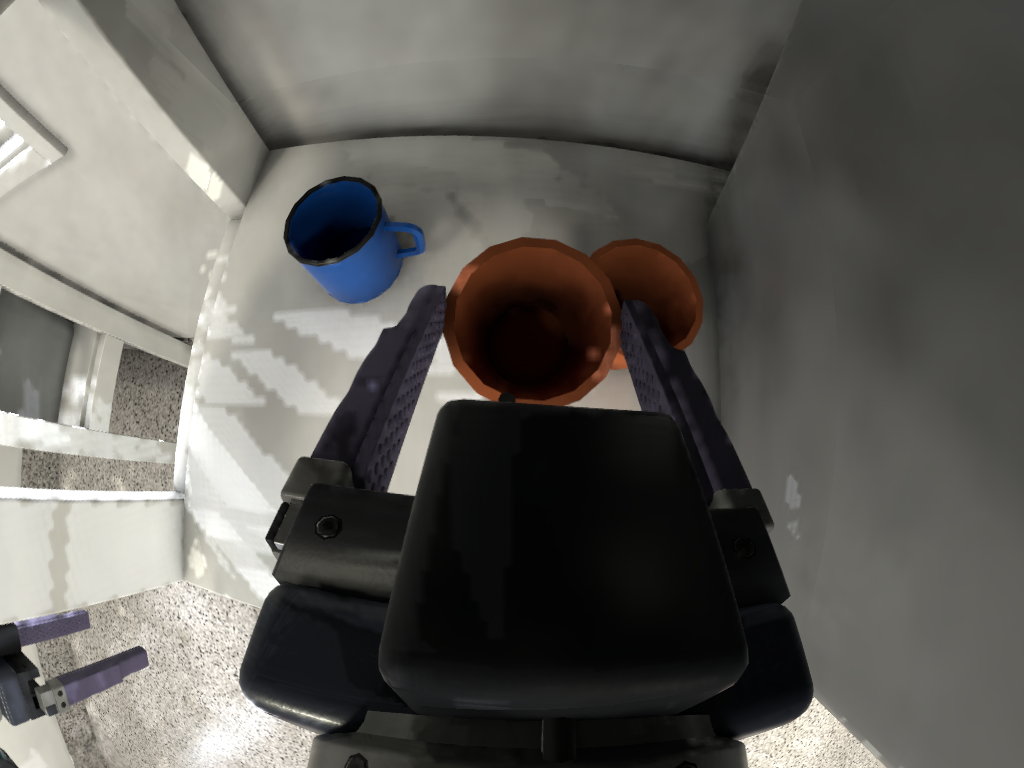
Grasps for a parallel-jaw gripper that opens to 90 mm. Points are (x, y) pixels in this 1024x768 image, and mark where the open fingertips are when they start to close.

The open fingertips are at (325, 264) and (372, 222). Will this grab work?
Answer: No

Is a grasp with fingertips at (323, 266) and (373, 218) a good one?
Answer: No

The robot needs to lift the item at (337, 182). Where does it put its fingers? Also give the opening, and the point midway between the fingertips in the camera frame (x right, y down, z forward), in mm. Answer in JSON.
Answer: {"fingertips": [[302, 276], [395, 212]], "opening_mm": 90, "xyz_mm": [-130, -111, 298]}

